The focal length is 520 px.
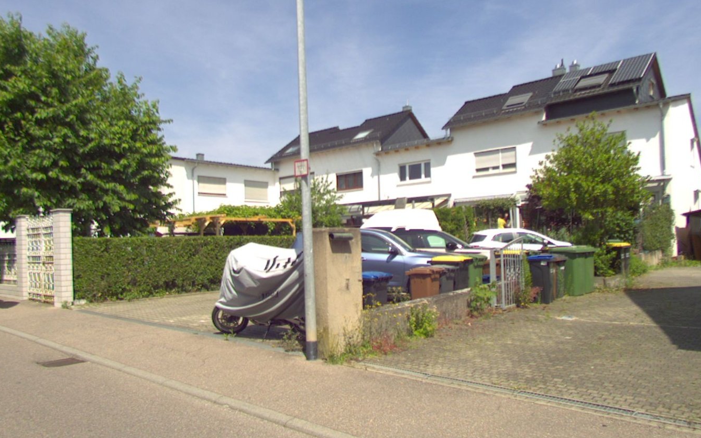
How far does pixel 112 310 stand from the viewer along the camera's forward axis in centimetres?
1124

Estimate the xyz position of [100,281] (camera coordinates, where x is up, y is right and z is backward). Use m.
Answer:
(-1.49, -6.16, -12.46)

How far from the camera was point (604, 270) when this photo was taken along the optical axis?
1304cm

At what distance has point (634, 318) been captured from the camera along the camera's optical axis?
28.0 ft

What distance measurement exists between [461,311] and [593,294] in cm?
449

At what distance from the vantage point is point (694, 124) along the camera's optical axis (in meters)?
28.8

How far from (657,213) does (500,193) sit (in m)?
8.71

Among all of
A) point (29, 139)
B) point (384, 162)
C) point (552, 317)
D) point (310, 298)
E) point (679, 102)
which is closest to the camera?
point (310, 298)

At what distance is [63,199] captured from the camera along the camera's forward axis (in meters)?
14.7

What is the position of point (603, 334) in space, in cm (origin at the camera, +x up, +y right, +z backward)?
(-153, 345, -734)

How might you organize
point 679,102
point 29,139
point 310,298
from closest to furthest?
point 310,298 → point 29,139 → point 679,102

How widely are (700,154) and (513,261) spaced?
2620 cm

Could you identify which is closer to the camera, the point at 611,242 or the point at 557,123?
the point at 611,242

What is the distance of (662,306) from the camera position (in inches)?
382

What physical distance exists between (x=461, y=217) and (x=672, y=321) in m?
15.3

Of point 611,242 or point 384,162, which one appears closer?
point 611,242

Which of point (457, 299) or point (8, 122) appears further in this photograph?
point (8, 122)

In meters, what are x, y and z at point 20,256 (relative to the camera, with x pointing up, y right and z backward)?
(-0.97, -8.82, -13.39)

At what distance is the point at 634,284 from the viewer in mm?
13293

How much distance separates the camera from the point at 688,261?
2133 cm

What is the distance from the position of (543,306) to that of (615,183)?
4322 millimetres

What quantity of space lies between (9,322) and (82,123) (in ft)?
25.5

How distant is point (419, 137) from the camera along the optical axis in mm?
37741
